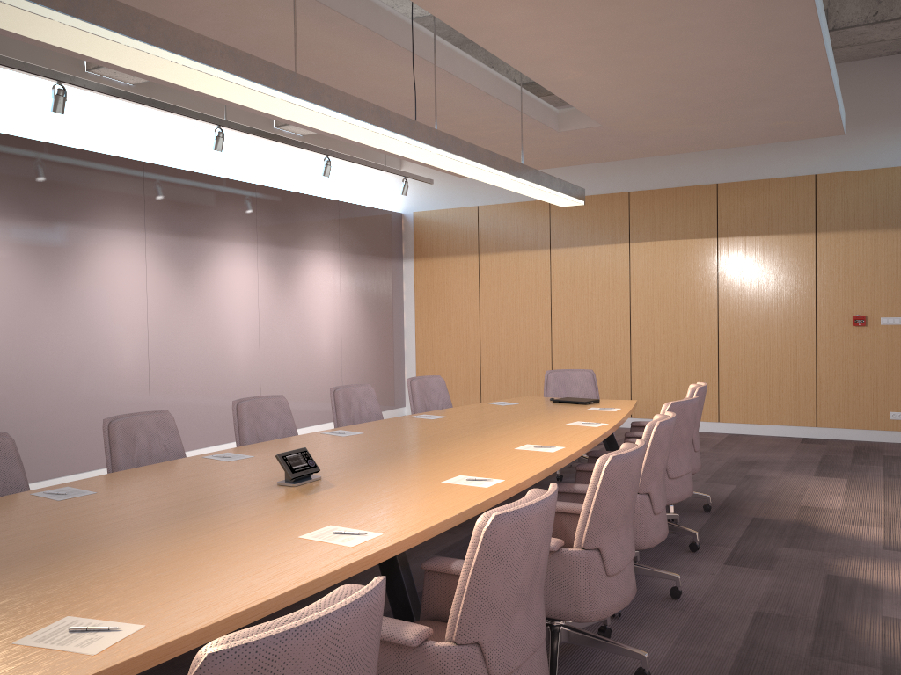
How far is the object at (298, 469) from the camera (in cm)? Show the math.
Opposite edges: (276, 454), (320, 478)
Physical size ≈ 22.3 cm
Size in pixels = √((320 - 276)² + (478 - 454)²) = 50 px
Focal length ≈ 780 px
Distance = focal length · physical size / size in pixels = 780 · 22.3 / 50 = 347.9 cm
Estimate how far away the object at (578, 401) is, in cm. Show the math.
Opposite edges: (550, 399), (599, 402)
Physical size ≈ 40.9 cm
Size in pixels = √((599 - 550)² + (402 - 399)²) = 49 px
Distance = focal length · physical size / size in pixels = 780 · 40.9 / 49 = 651.1 cm
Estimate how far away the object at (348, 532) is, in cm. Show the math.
Opposite edges: (332, 532), (367, 534)
Physical size ≈ 11.8 cm
Size in pixels = √((367 - 332)² + (534 - 532)²) = 35 px
Distance = focal length · physical size / size in pixels = 780 · 11.8 / 35 = 263.0 cm
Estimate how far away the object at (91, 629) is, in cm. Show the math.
Opposite edges: (68, 629), (121, 629)
Physical size ≈ 12.6 cm
Size in pixels = 121 - 68 = 53 px
Distance = focal length · physical size / size in pixels = 780 · 12.6 / 53 = 185.4 cm
